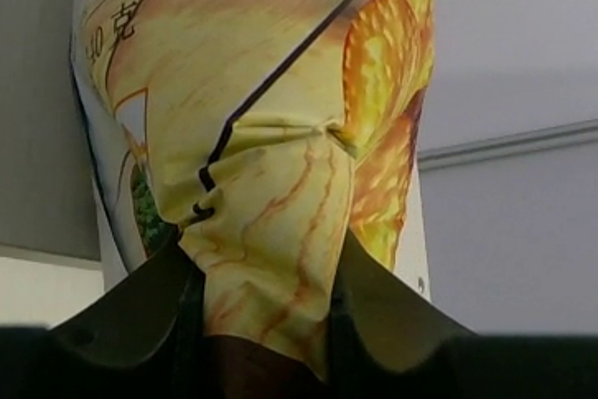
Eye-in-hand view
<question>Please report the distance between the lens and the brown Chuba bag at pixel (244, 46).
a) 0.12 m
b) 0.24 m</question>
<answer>a</answer>
